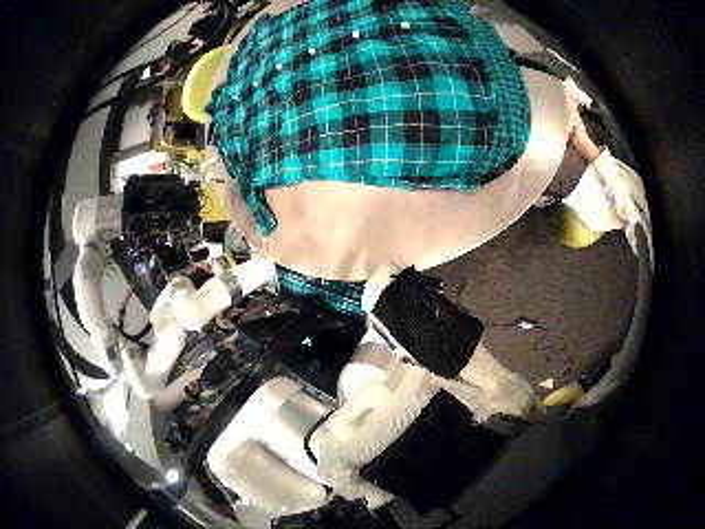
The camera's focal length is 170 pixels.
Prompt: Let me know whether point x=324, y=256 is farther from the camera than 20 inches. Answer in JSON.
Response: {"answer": false}

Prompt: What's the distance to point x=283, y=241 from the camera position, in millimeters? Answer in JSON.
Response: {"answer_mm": 352}

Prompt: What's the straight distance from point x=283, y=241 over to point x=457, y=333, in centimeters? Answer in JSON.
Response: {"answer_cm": 34.8}

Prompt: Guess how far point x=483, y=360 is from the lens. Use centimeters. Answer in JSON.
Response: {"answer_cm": 7.8}

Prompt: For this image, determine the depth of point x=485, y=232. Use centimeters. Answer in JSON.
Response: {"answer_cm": 16.4}

